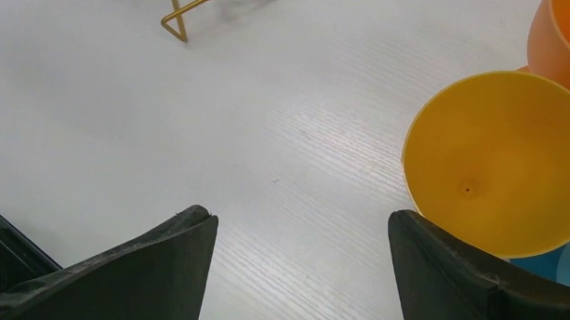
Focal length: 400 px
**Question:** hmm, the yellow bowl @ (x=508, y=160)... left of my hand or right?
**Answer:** right

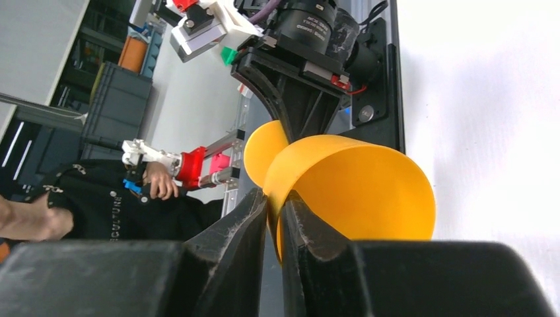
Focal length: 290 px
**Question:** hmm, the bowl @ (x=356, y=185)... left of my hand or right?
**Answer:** right

